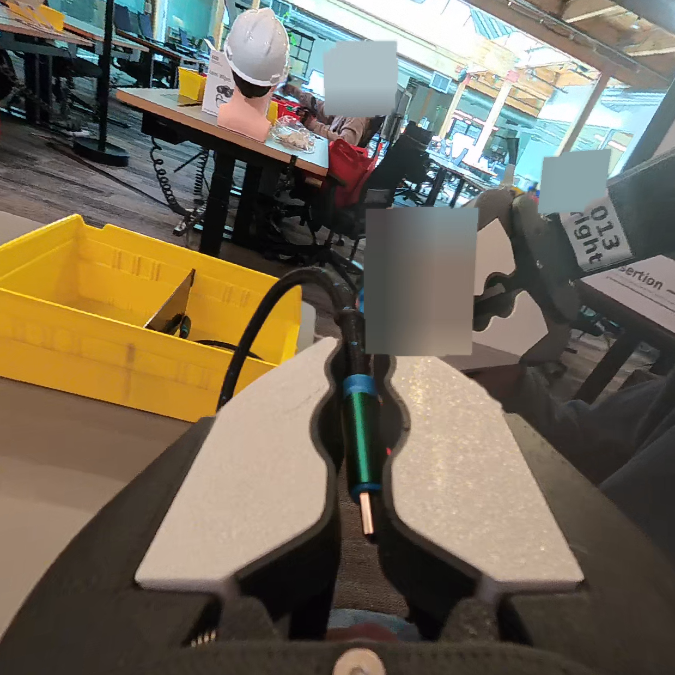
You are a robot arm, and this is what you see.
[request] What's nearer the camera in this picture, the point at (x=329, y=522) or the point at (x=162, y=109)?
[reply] point at (x=329, y=522)
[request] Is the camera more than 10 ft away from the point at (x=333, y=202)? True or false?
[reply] false
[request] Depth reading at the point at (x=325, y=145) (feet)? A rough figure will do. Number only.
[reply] 8
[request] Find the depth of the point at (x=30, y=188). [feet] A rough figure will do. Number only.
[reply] 9
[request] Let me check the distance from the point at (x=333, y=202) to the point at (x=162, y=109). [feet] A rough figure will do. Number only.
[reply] 3
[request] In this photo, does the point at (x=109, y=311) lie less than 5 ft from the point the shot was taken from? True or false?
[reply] true
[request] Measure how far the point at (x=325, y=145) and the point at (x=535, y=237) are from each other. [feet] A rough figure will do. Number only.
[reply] 8
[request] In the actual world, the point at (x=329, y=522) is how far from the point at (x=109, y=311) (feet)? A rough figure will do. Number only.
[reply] 2
